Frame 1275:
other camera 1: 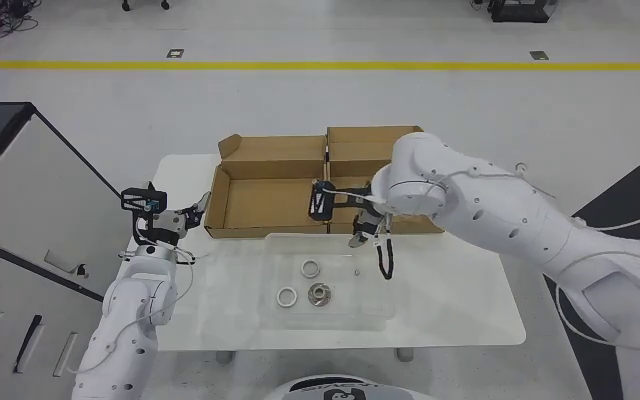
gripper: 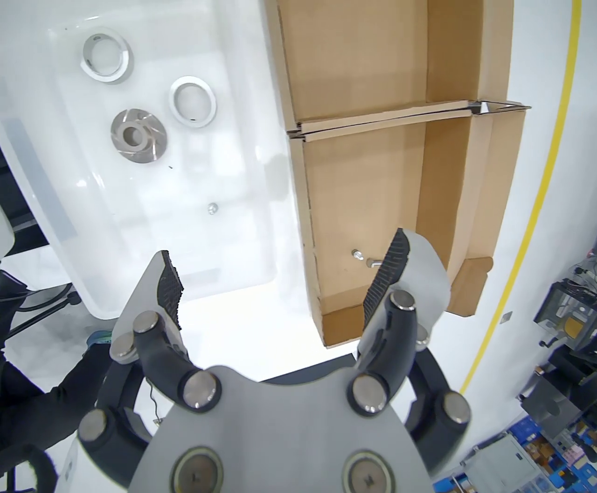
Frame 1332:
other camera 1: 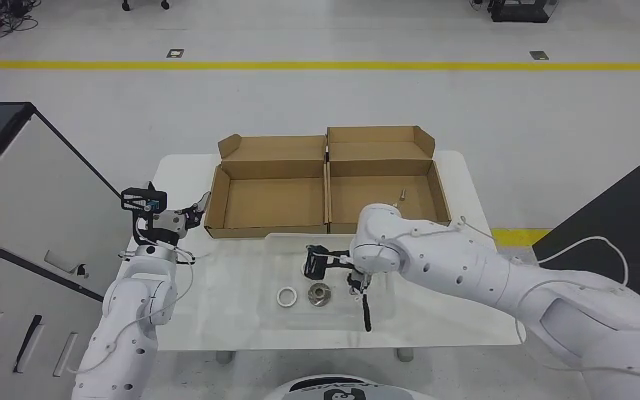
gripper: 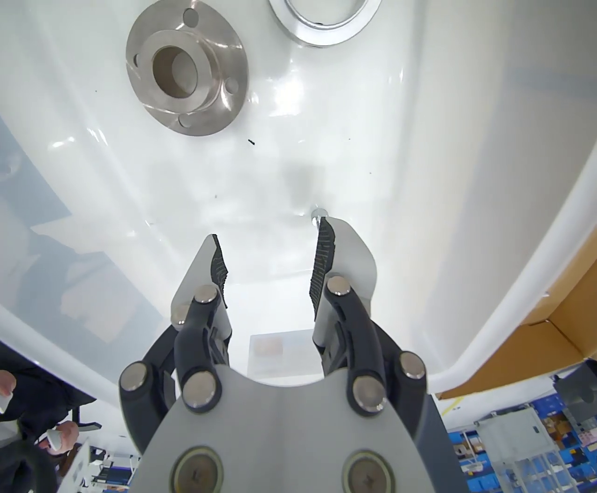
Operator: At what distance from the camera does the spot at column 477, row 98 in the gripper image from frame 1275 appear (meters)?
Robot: 0.243
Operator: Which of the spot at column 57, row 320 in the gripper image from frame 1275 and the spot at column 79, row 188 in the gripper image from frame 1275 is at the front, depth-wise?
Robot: spot at column 79, row 188 in the gripper image from frame 1275
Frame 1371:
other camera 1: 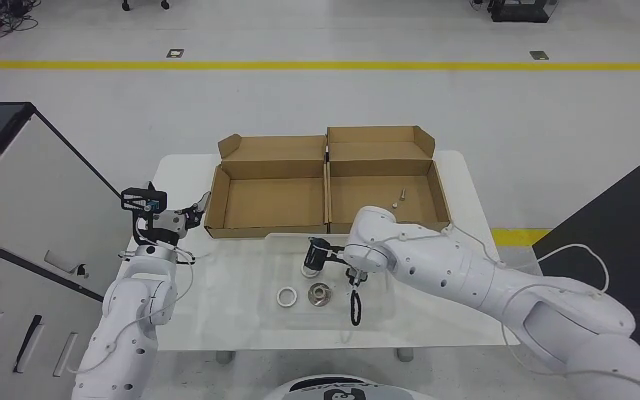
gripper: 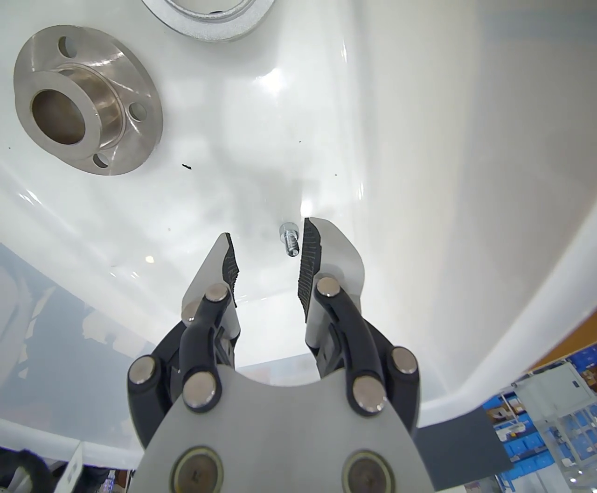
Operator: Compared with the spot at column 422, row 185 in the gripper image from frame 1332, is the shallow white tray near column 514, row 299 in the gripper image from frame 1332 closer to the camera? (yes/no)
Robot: yes
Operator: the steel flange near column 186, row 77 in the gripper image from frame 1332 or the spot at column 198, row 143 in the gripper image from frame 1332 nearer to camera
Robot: steel flange near column 186, row 77 in the gripper image from frame 1332
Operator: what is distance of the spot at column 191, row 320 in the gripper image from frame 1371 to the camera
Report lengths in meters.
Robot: 0.078
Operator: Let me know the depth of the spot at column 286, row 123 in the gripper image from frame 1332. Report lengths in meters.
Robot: 0.123
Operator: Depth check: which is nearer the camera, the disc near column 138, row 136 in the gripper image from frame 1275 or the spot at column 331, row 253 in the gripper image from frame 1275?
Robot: disc near column 138, row 136 in the gripper image from frame 1275
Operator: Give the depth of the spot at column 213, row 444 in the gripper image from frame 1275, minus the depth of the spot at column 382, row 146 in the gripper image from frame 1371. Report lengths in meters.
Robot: -0.065
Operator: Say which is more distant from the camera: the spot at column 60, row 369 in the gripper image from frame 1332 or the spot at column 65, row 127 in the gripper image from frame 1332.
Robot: spot at column 65, row 127 in the gripper image from frame 1332
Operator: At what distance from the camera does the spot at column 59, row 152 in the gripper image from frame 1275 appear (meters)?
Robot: 0.236
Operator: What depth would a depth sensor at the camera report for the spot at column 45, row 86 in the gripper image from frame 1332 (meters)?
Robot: 0.106
